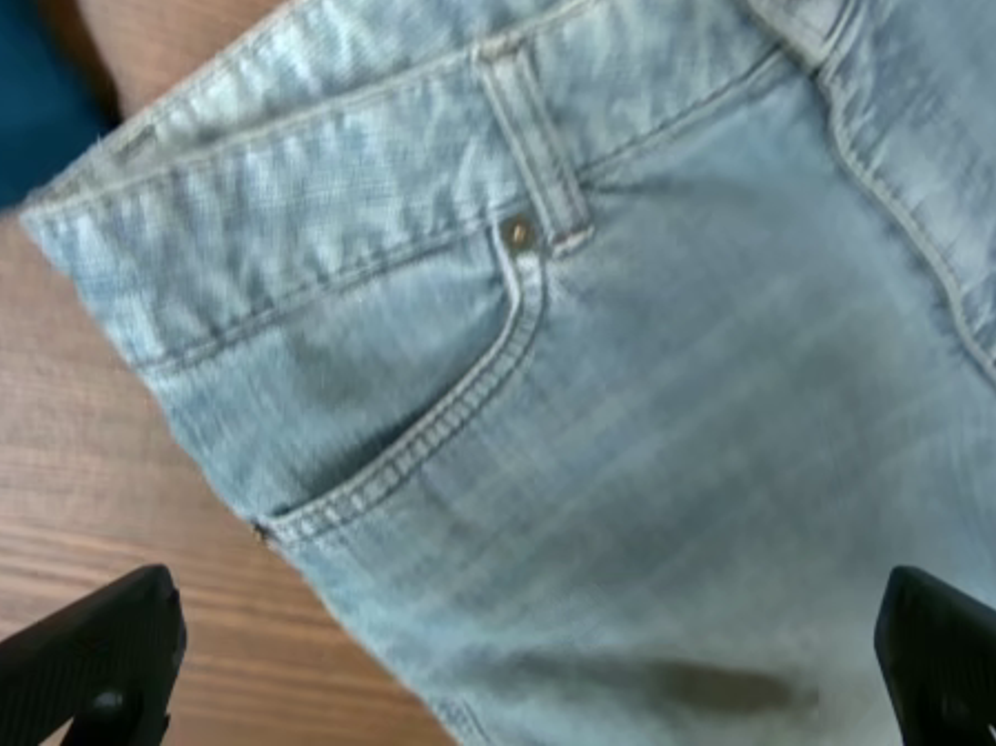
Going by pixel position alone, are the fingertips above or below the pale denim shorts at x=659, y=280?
below
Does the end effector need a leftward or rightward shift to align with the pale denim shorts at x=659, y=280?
right
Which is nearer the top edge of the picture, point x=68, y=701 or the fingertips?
the fingertips
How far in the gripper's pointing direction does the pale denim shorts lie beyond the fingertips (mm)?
125 millimeters
